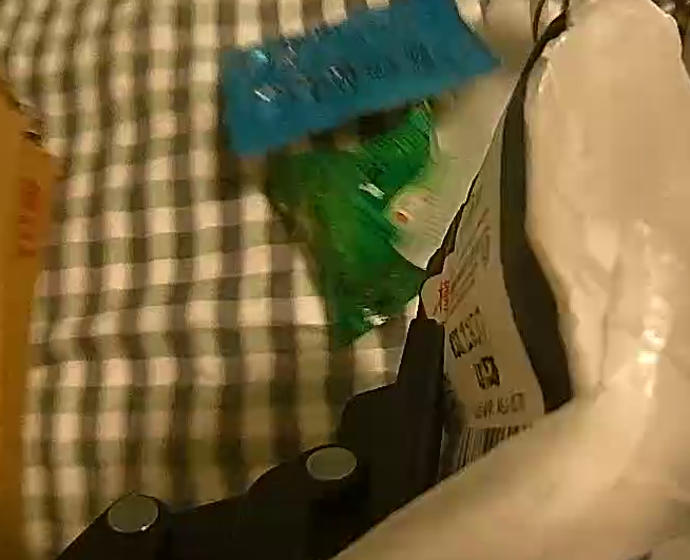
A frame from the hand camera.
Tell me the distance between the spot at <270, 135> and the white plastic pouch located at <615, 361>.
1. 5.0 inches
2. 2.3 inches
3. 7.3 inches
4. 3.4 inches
3.
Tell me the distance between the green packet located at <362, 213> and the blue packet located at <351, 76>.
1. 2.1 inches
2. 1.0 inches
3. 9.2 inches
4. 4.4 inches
1.
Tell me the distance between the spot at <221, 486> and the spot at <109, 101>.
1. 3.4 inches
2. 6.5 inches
2.
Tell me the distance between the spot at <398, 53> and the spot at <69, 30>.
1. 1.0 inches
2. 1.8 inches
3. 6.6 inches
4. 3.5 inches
3.
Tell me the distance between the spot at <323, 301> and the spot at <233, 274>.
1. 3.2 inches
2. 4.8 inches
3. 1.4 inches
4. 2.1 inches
3.
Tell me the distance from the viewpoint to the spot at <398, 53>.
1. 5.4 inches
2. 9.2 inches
2.
